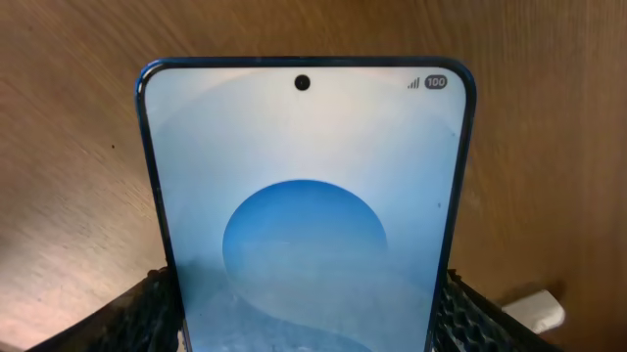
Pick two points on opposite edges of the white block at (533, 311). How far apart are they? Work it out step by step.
Physical span ≈ 5.0 cm
Opposite edges: (527, 296), (542, 332)
Span in the image = √((542 − 527)² + (332 − 296)²) = 39 px
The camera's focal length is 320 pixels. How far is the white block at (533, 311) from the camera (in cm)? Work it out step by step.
Depth = focal length × physical span ÷ span in the image = 320 × 5.0 ÷ 39 = 41.0 cm
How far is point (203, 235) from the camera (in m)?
0.083
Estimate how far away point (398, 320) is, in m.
0.091
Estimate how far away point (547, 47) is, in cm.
22.9
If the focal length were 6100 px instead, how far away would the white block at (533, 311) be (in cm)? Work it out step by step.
Depth = focal length × physical span ÷ span in the image = 6100 × 5.0 ÷ 39 = 782.1 cm
